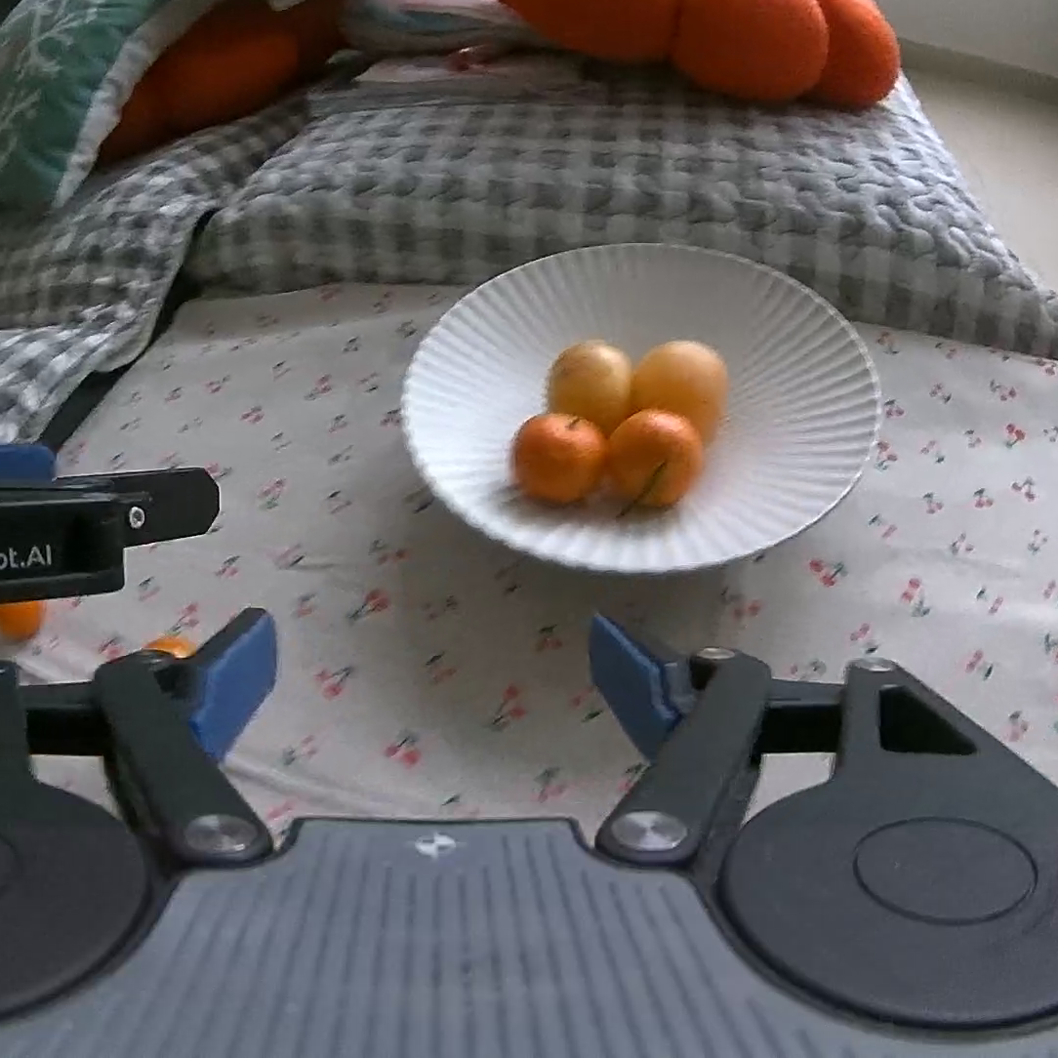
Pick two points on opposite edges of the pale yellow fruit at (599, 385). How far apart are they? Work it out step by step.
Actual size ≈ 3.6 cm
Endpoints: (552, 366), (630, 398)
Size in the image = √((630 − 552)² + (398 − 366)²) = 84 px
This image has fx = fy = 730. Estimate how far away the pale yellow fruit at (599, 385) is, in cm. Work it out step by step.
Distance from the camera = focal length × actual size ÷ size in the image = 730 × 3.6 ÷ 84 = 31.3 cm
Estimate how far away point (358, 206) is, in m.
0.450
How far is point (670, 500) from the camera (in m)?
0.274
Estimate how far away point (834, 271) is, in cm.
35.8
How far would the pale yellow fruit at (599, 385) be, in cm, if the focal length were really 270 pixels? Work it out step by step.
Distance from the camera = focal length × actual size ÷ size in the image = 270 × 3.6 ÷ 84 = 11.6 cm
